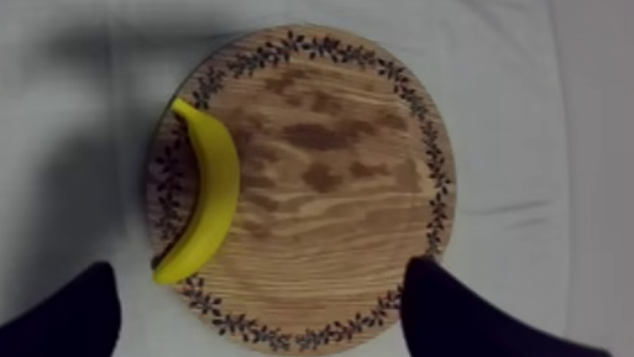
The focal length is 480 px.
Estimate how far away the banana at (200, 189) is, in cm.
37.7
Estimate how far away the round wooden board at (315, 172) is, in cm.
44.2
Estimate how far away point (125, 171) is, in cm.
38.2
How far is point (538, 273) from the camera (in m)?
0.53
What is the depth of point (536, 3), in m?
0.53
